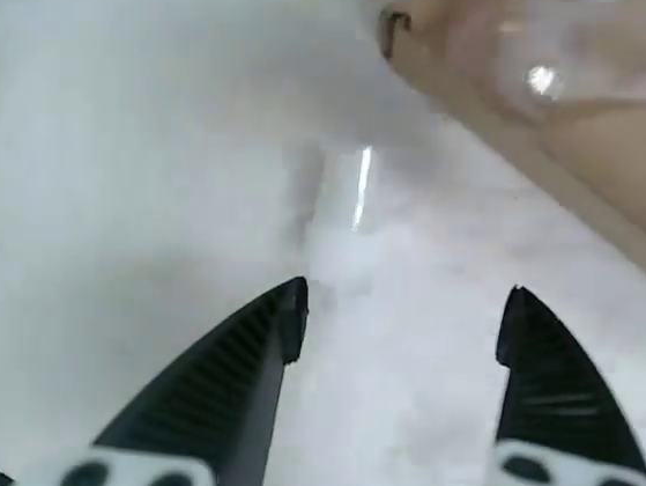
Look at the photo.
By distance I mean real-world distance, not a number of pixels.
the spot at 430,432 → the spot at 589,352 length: 5.8 cm.
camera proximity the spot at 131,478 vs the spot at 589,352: The spot at 131,478.
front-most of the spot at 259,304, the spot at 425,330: The spot at 259,304.
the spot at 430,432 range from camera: 17.4 cm.
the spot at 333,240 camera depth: 16.8 cm.
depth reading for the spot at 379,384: 17.3 cm.
